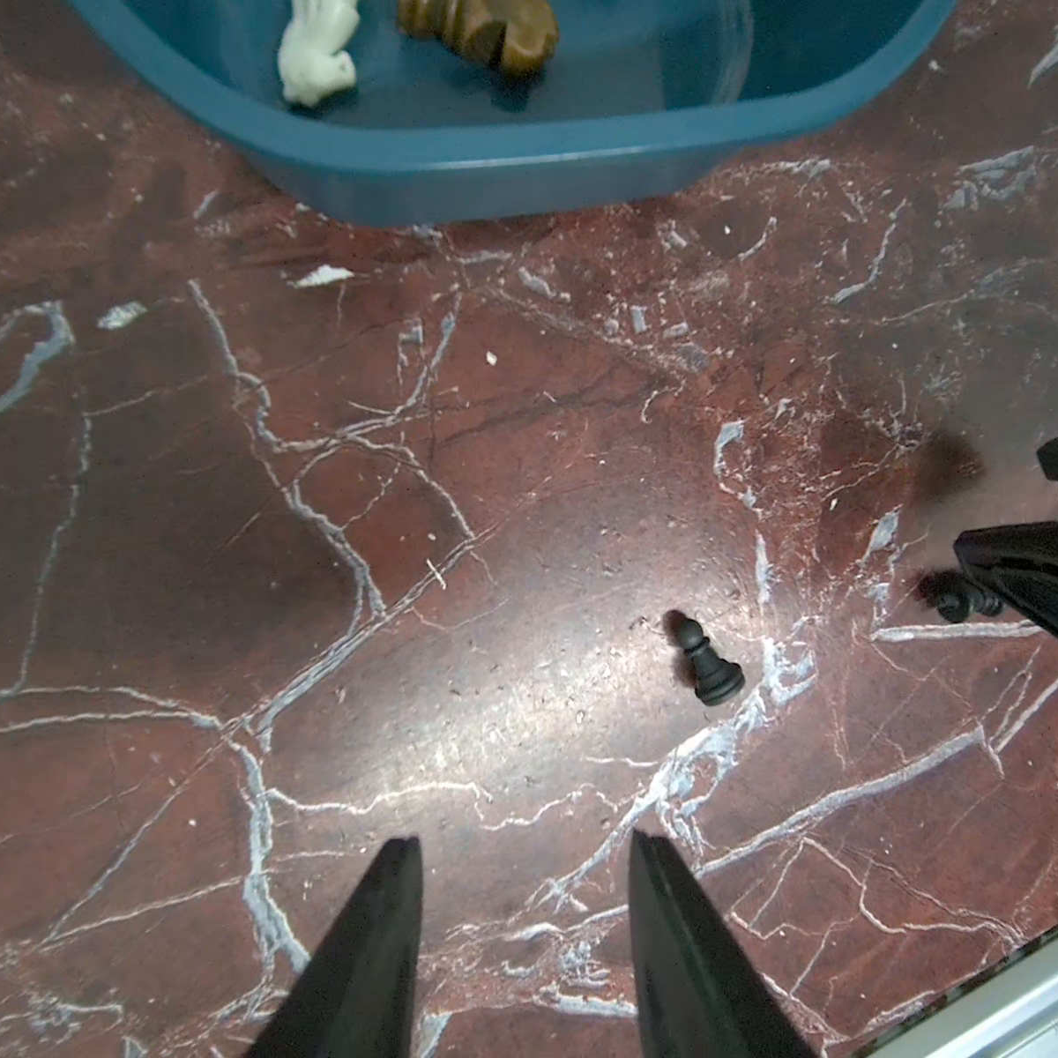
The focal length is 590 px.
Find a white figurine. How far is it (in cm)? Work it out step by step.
Position in the image: (316, 68)
Opposite edges: (278, 53), (347, 53)
Span in the image = 347 - 278 = 69 px
Actual span ~ 1.6 cm
Distance from the camera = focal length * actual span / span in the image = 590 * 1.6 / 69 = 13.7 cm
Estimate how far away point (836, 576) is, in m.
0.194
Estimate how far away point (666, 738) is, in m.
0.189
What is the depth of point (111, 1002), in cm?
16.5
